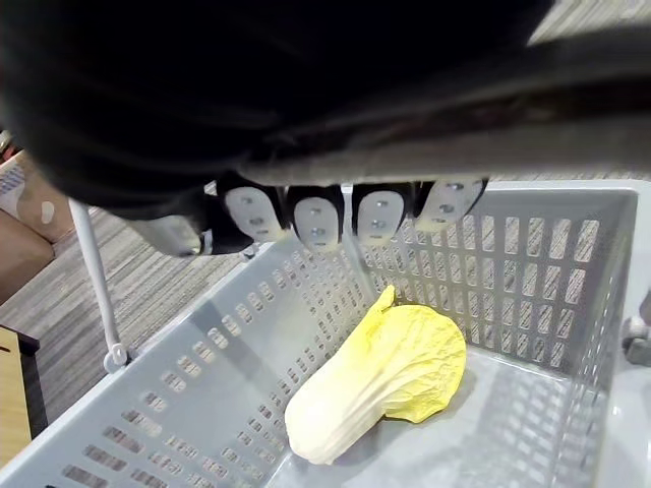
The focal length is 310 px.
What is the depth value of point [371, 449]? Roughly is fine. Don't use digits.
twenty-seven centimetres
Give me the range from the camera to point [328, 225]. Roughly is fine. Don't use digits.
nine centimetres
How far is point [213, 327] from point [607, 418]? Roughly is fine. Don't use digits.
twenty-two centimetres
Estimate how far from the lens point [240, 346] is. Roughly is fine. Don't use digits.
twenty-five centimetres
